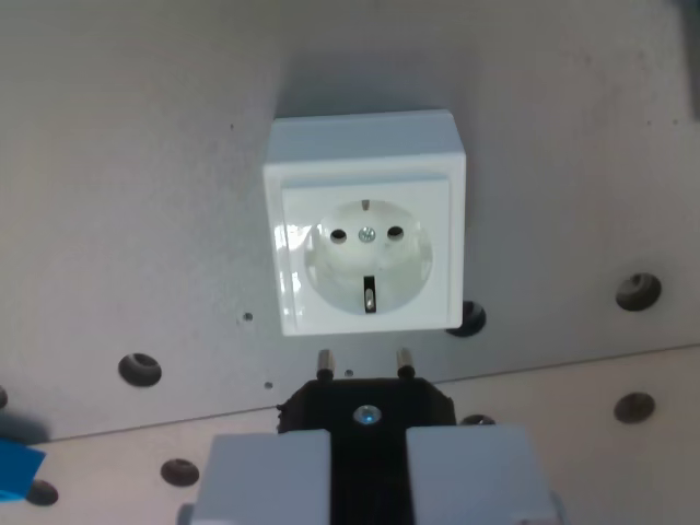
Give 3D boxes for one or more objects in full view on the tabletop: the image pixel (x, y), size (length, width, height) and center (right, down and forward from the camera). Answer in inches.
white power socket: [366, 212], [2.4, 2.3, 2.0], [0.2, -0.6, 8.9] in

